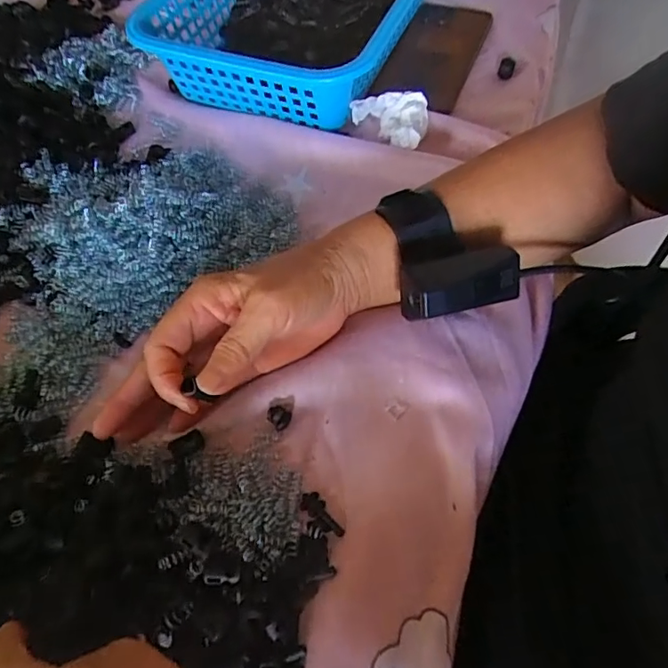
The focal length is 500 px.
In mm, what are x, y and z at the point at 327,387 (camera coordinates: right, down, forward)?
(-5, 32, 319)

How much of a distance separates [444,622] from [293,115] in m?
0.371

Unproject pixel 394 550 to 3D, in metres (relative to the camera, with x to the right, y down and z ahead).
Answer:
(0.030, 0.112, 0.277)

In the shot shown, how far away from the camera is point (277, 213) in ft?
1.254

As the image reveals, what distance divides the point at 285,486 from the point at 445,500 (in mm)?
87

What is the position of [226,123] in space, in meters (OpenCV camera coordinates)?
(-0.099, -0.193, 0.441)

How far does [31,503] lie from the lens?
0.278 meters

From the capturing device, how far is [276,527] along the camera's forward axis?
28.1 cm

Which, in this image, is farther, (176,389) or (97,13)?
(97,13)

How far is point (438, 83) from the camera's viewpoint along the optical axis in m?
0.473

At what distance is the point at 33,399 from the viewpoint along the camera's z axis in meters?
0.311

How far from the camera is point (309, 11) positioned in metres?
0.471

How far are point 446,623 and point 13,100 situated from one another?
0.503m

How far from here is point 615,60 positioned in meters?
1.376

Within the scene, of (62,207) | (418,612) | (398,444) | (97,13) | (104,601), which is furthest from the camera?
(97,13)

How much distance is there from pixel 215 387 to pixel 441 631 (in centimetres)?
16.4

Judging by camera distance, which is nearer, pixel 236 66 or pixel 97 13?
pixel 236 66

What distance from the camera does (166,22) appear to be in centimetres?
42.3

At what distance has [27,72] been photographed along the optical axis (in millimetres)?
429

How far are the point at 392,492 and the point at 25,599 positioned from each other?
19.4 cm

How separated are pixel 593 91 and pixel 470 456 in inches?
58.58

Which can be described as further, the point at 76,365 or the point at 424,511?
the point at 76,365

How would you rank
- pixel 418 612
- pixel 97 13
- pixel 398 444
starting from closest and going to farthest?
pixel 418 612 → pixel 398 444 → pixel 97 13
